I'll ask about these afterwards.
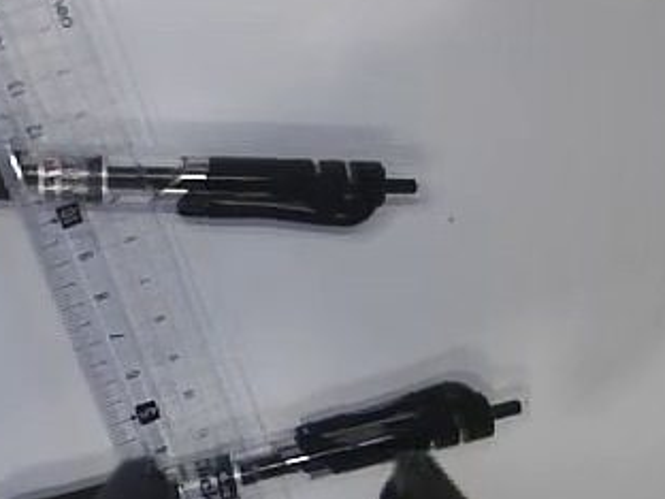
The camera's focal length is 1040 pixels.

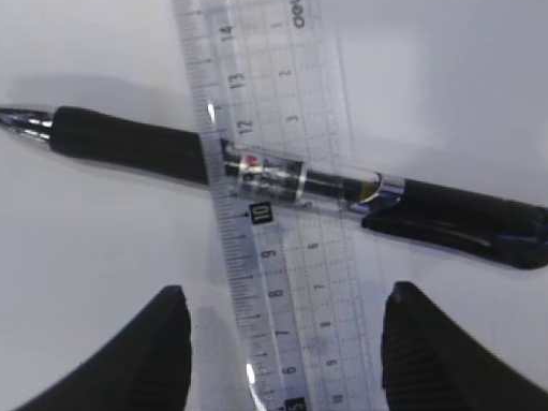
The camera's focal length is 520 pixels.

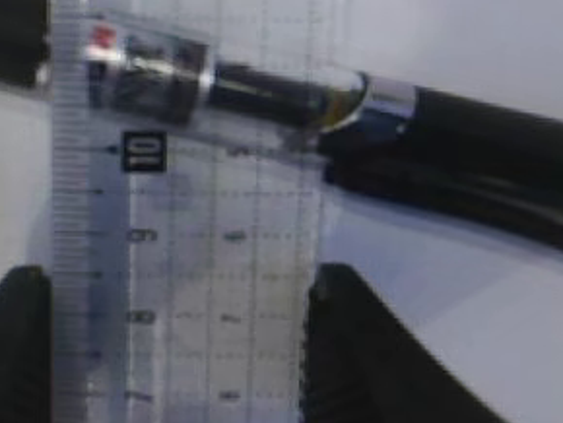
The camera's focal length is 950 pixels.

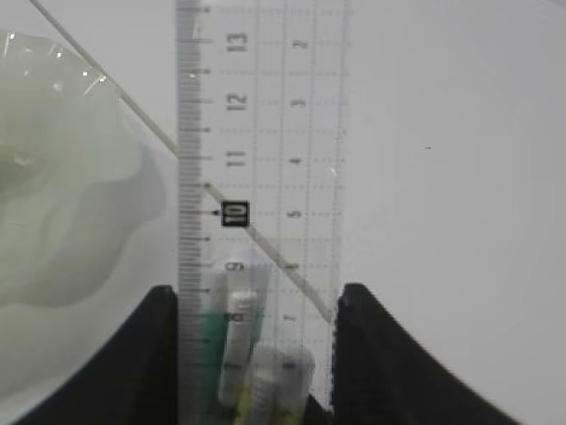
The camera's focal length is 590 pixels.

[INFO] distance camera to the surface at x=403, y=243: 35.3 cm
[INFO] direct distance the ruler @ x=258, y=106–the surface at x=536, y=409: 24.6 cm
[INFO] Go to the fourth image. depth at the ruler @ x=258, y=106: 9.8 cm
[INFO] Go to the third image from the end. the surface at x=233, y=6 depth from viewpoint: 12.0 cm
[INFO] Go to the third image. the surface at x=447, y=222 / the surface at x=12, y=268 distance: 5.5 cm
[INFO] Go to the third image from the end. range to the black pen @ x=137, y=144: 12.0 cm
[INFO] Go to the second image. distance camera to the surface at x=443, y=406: 8.3 cm
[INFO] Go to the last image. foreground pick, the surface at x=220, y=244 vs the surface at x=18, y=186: the surface at x=220, y=244
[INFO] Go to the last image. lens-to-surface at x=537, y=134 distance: 48.4 cm
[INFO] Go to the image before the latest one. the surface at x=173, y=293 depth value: 10.9 cm
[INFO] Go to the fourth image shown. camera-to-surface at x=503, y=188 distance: 41.6 cm
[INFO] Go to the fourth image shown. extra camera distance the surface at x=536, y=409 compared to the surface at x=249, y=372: 17.4 cm
